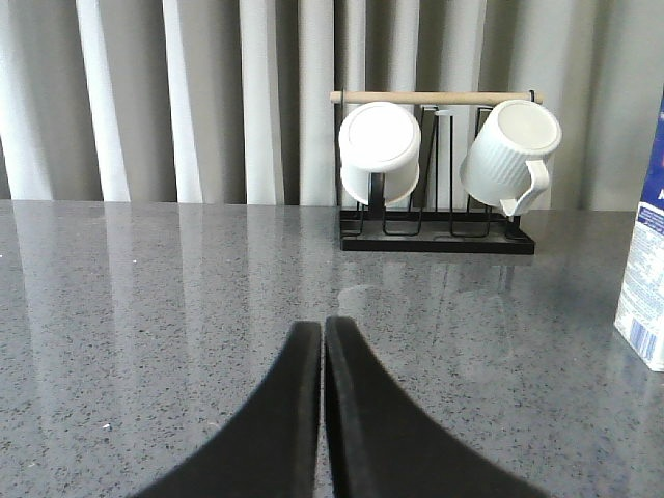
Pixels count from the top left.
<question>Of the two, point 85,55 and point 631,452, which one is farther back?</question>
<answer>point 85,55</answer>
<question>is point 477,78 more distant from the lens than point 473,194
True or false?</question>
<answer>true</answer>
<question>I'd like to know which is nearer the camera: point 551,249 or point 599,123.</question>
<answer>point 551,249</answer>
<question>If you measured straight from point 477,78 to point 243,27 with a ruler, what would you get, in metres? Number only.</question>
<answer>0.33</answer>
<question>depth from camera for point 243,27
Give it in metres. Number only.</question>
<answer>0.71</answer>
